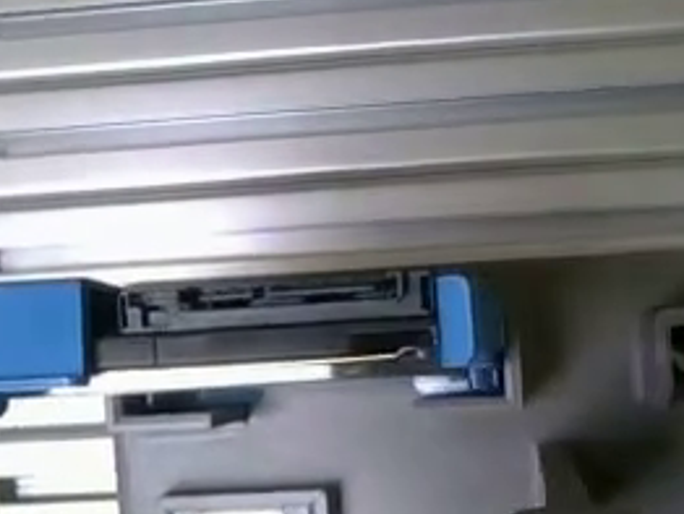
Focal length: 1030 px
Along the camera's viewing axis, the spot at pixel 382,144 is 0.35 m out.
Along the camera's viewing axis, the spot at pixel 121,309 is 0.20 m out.
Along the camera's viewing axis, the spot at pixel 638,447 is 0.32 m out.
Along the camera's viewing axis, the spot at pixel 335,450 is 0.34 m out.
